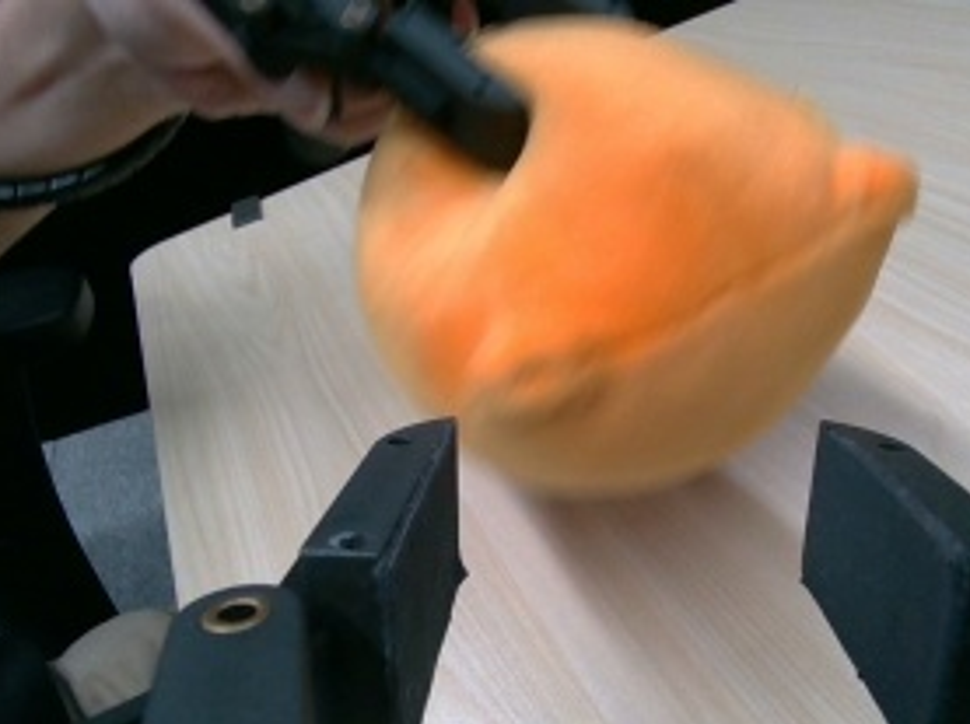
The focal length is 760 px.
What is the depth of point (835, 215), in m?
0.158
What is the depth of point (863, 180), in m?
0.160
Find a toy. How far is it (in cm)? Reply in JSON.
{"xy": [625, 281], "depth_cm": 15.3}
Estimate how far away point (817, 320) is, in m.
0.165
